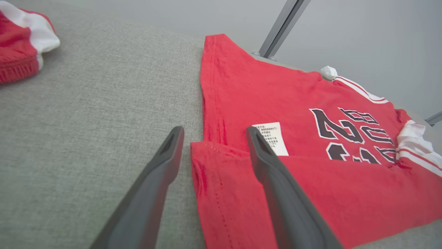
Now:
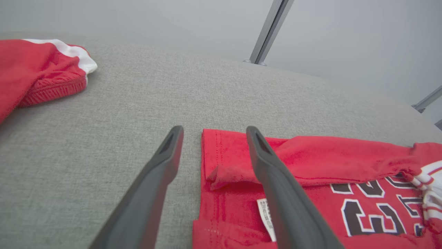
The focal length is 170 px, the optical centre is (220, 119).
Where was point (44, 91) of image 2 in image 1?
out of view
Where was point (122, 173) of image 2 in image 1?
[60, 213]
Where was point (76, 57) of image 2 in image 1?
[27, 28]
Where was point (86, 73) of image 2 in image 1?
[38, 52]
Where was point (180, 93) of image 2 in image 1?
[169, 90]
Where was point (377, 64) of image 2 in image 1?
[395, 73]
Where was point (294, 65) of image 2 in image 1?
[307, 64]
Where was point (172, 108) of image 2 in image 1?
[154, 111]
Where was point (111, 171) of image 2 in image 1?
[45, 209]
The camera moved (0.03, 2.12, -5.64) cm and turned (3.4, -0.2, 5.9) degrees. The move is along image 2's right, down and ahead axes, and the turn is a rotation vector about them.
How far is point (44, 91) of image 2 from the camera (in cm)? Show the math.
In image 1: out of view, so can't triangulate
Depth by eye: about 16.0 cm
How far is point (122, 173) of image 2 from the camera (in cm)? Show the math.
In image 1: (60, 213)
Lens distortion: too large to triangulate
Depth by eye: about 14.5 cm
